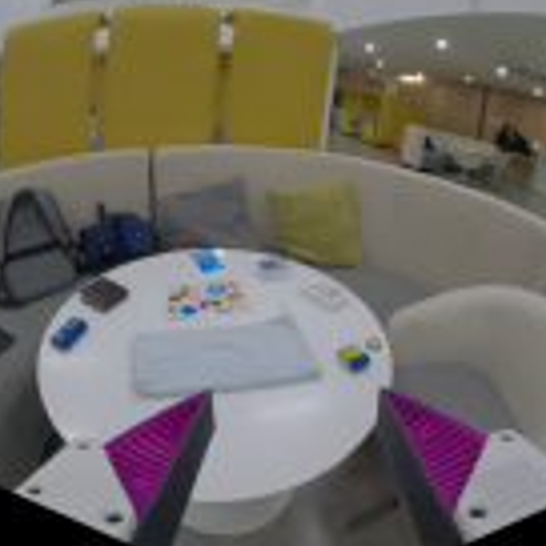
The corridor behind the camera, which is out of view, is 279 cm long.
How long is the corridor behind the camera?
279 cm

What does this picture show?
It shows a robot gripper facing a round white table with a folded pale cloth and assorted small objects, in a seating area with a curved sofa.

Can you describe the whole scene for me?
A round white table holding a folded pale cloth and several small items stands in front of a curved beige sofa with cushions and bags on it. Tall yellow panels rise behind the sofa, and a lounge area with ceiling lights is visible in the background. Two gripper fingers with purple ridged pads reach in from the bottom.

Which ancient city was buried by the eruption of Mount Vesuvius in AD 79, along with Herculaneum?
Pompeii was buried by that eruption.

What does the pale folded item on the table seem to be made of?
It seems to be made of fabric.

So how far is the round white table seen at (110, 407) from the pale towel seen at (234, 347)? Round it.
29 centimeters.

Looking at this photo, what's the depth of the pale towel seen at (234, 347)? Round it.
73 centimeters.

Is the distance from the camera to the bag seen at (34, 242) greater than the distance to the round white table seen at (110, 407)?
Yes.

